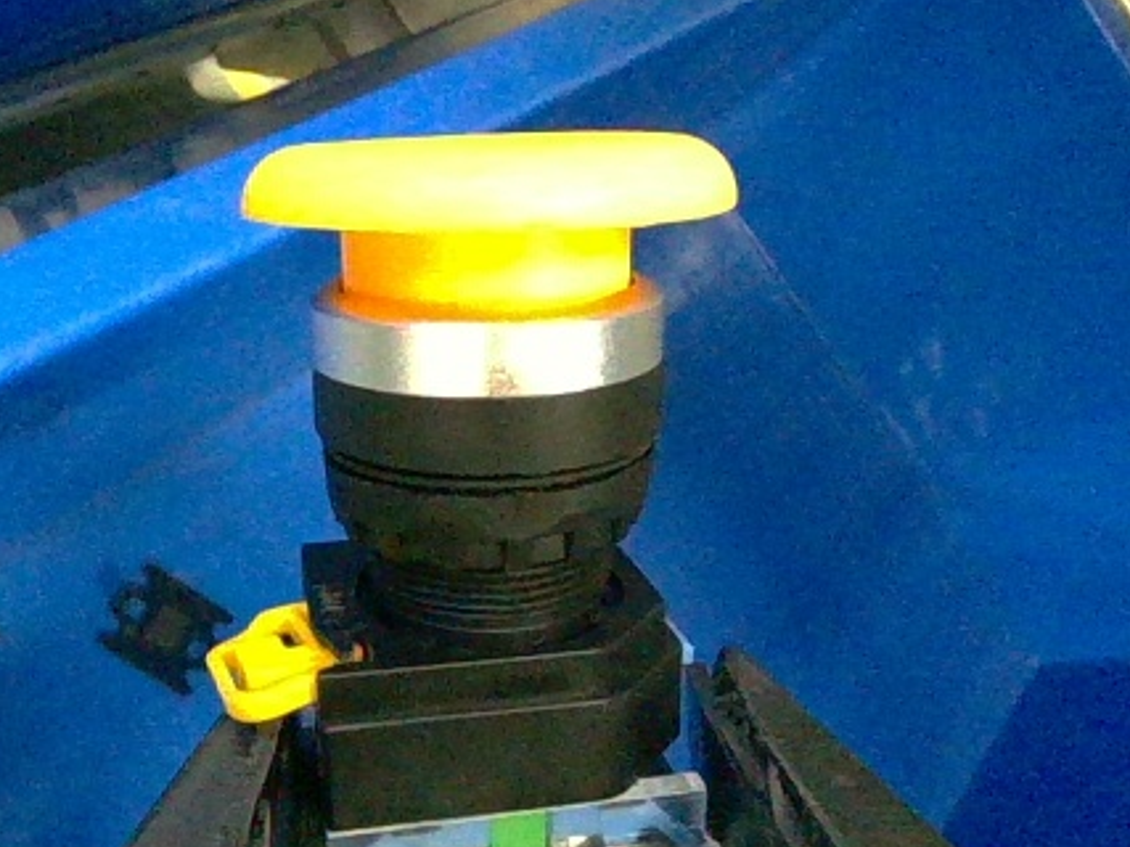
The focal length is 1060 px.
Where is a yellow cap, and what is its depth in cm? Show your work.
Position in the image: (464, 226)
Opposite edges: (490, 136), (490, 316)
Size in the image = 316 - 136 = 180 px
True size ≈ 1.3 cm
Distance = focal length * true size / size in the image = 1060 * 1.3 / 180 = 7.7 cm
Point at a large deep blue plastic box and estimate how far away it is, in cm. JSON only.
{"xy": [959, 480], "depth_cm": 48.7}
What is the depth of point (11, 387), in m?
0.155
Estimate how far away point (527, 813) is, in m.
0.087
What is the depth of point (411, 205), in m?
0.072
